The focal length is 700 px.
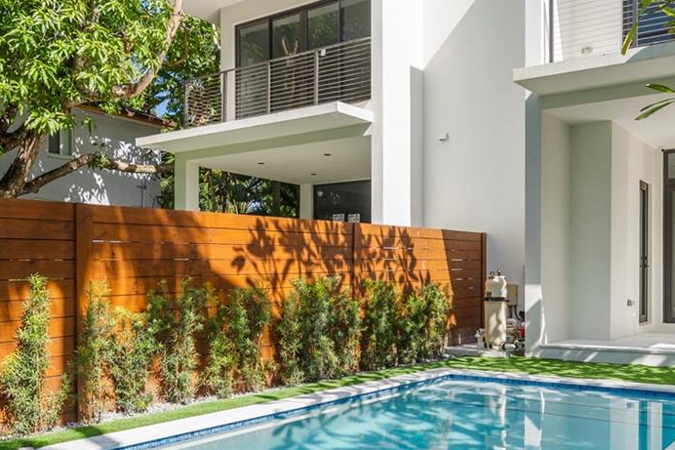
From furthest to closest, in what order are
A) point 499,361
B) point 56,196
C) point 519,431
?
point 56,196 → point 499,361 → point 519,431

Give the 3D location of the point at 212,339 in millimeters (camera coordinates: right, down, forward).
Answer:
(-1462, 1370, 8236)

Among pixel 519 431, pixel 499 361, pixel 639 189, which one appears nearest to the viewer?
pixel 519 431

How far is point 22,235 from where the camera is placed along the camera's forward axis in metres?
6.57

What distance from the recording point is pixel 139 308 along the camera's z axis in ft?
24.7

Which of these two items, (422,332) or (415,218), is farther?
(415,218)

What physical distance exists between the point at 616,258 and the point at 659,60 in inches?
157

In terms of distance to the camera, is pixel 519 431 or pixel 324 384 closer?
pixel 519 431

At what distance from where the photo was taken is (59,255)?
22.4 feet

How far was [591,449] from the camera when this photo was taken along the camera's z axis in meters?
6.57

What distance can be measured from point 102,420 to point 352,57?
1051cm

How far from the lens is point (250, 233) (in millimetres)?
8884

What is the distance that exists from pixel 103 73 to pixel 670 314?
1217 centimetres

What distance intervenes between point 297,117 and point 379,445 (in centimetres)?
804

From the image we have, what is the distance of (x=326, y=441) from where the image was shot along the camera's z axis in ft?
22.6

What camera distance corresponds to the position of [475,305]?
1317 cm

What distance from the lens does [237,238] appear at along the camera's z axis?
28.6 ft

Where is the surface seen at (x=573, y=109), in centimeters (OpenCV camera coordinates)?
(378, -179, 1140)

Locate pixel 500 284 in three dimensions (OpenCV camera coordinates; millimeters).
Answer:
(2979, 1117, 12629)

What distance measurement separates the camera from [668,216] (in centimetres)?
1491

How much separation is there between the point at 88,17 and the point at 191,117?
17.5 ft

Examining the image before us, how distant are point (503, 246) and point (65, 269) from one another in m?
9.10

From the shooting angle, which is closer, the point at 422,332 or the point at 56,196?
the point at 422,332
